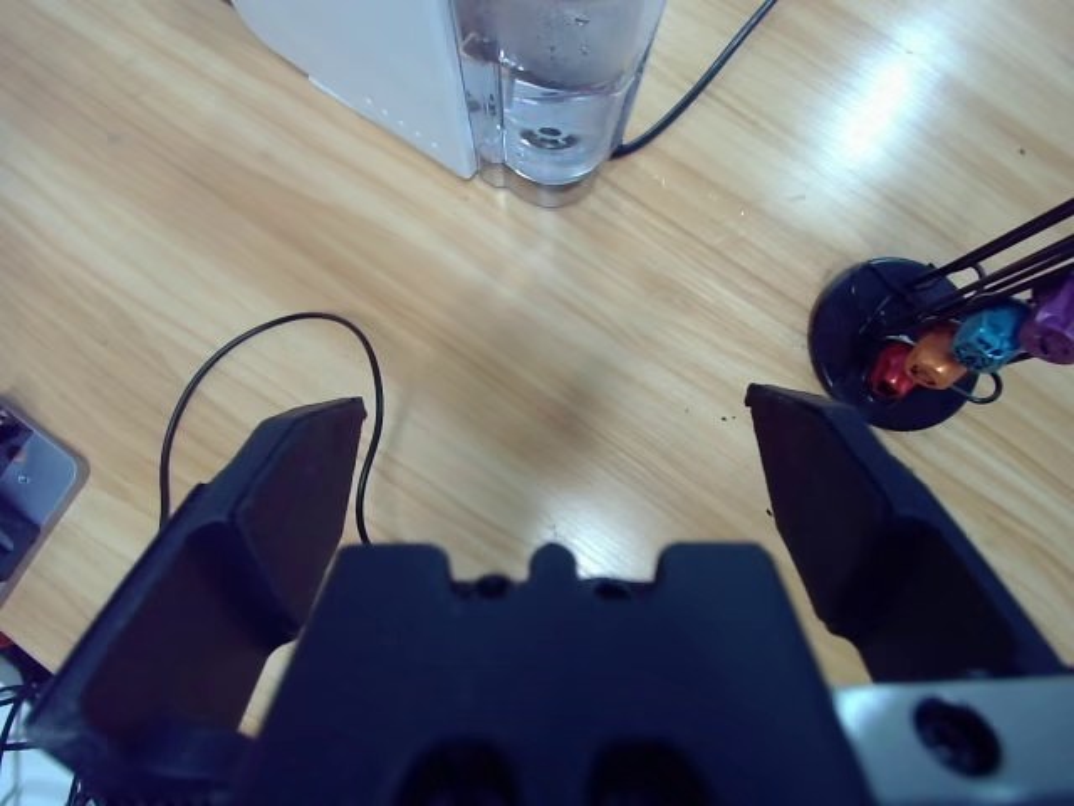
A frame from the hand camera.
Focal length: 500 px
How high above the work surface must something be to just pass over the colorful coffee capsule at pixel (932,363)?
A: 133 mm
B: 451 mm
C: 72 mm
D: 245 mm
C
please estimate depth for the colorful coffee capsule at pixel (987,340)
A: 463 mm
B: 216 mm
B
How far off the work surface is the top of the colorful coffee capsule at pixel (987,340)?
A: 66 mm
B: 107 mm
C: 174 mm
B
